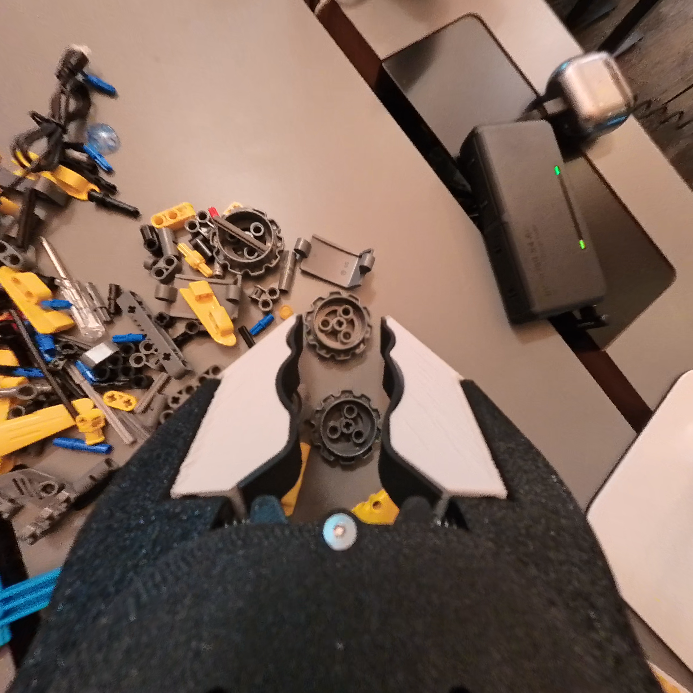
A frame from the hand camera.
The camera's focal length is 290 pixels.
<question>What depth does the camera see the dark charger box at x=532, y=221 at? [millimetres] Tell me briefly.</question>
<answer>From the lens, the dark charger box at x=532, y=221 is about 182mm away.</answer>
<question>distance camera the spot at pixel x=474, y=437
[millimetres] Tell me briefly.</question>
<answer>Measured from the camera, the spot at pixel x=474, y=437 is 74mm away.</answer>
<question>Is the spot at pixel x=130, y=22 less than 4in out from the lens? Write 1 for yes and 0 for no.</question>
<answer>0</answer>
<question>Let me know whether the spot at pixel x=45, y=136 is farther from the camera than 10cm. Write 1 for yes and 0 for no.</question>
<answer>1</answer>
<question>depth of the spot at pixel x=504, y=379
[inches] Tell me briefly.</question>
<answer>The spot at pixel x=504, y=379 sits 7.4in from the camera.</answer>
